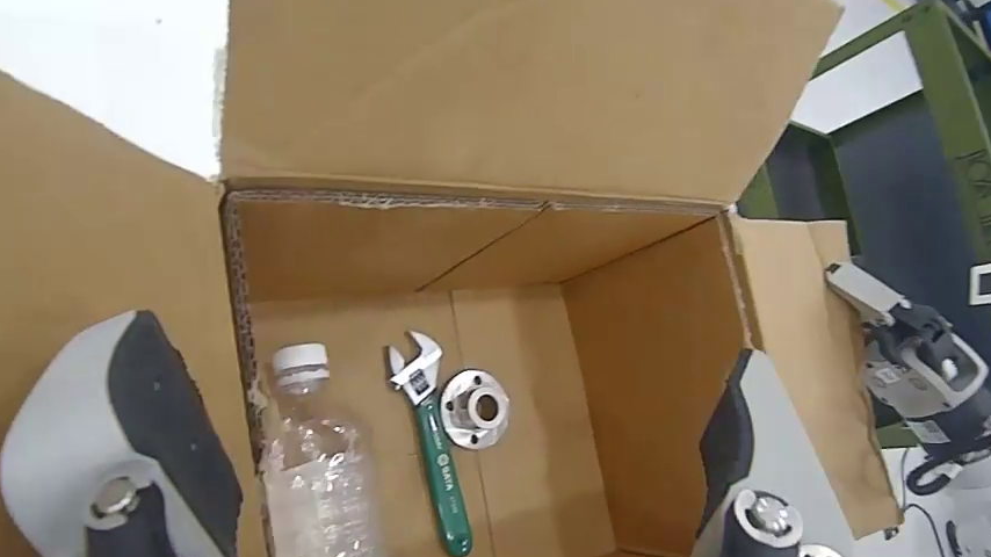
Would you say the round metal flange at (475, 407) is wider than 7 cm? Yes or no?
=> no
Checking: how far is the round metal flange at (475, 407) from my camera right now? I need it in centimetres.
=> Somewhere near 38.3 cm.
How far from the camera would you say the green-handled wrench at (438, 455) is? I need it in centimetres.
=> 37.1 cm, roughly.
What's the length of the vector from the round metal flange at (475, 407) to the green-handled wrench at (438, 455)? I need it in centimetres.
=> roughly 4.1 cm
